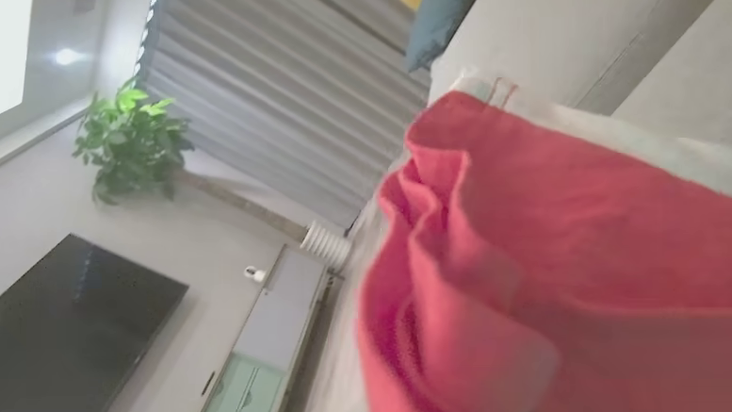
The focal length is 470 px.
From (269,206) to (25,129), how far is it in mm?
1660

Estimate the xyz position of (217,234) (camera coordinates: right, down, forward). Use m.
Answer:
(-1.062, 0.218, 3.606)

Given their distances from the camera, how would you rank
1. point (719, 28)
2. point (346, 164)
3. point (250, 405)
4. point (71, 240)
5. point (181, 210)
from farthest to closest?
1. point (346, 164)
2. point (181, 210)
3. point (71, 240)
4. point (250, 405)
5. point (719, 28)

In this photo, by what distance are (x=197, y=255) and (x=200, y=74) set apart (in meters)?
1.546

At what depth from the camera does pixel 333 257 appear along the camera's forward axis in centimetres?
368.1

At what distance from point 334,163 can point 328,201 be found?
1.255 feet

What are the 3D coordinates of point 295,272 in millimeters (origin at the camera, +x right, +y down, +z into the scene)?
(-472, 457, 3245)

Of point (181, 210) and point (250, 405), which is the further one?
point (181, 210)

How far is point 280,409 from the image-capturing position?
247.3 centimetres

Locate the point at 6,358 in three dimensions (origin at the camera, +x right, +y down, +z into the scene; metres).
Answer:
(-1.663, 0.715, 2.335)

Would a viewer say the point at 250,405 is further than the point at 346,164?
No

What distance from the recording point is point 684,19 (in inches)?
16.78

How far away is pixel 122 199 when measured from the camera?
3494mm

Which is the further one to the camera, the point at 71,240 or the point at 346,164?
the point at 346,164

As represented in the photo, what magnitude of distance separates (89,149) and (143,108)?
1.455 ft

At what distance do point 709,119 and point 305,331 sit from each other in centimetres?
285.4

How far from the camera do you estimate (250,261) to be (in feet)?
11.571

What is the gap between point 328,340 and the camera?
277.3 centimetres

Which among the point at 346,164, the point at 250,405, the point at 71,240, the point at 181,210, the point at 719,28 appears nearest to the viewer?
the point at 719,28

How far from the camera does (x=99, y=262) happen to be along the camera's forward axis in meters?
2.939

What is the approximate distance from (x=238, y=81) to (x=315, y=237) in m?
1.390

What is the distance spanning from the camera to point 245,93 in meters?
4.091

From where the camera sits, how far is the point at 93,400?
2321 millimetres
